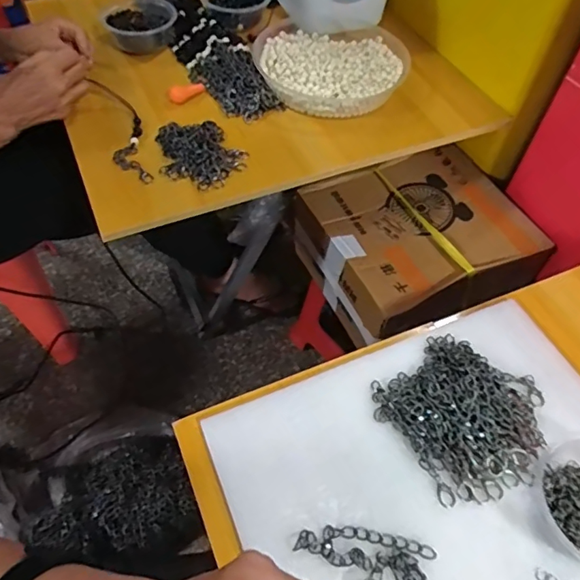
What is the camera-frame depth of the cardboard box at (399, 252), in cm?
85.2
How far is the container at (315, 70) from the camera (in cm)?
79.8
